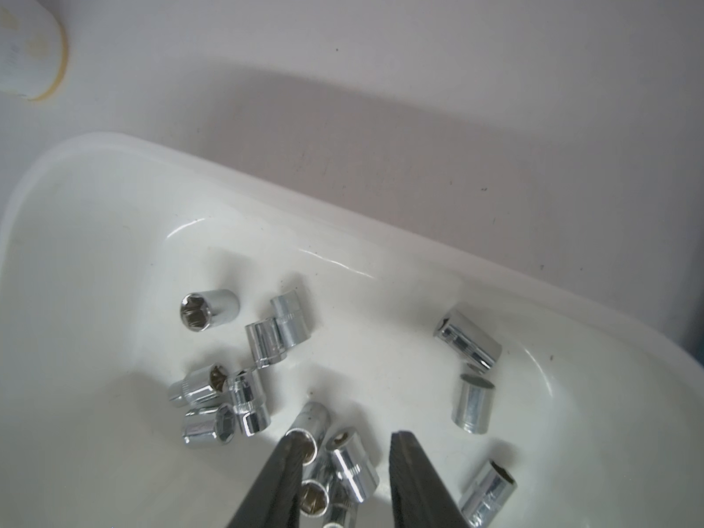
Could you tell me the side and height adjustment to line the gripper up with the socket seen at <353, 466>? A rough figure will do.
right 0.01 metres; down 0.05 metres
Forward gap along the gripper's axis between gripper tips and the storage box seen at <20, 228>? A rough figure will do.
0.05 metres
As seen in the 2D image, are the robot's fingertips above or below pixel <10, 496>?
above
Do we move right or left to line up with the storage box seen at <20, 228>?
left
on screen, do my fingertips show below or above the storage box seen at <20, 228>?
below
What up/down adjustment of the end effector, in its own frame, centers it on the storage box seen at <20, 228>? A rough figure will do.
up 0.05 metres
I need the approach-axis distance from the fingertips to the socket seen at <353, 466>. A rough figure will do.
0.03 metres
